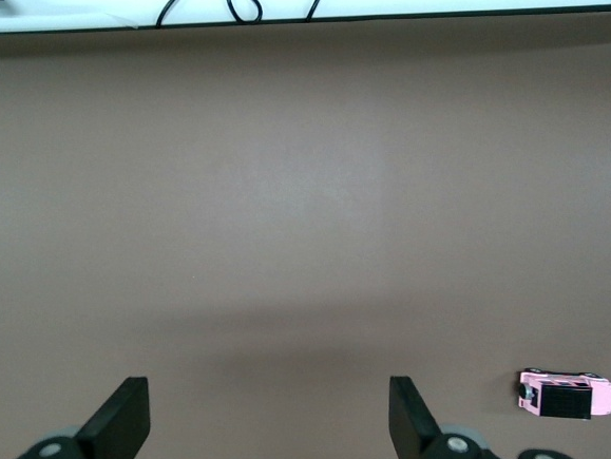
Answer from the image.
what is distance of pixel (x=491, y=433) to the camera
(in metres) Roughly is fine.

About 0.59 m from the camera.

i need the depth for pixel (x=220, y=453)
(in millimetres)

Somewhere near 576 mm.

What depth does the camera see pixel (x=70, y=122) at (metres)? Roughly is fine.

Pixel (x=70, y=122) sits about 0.58 m away.

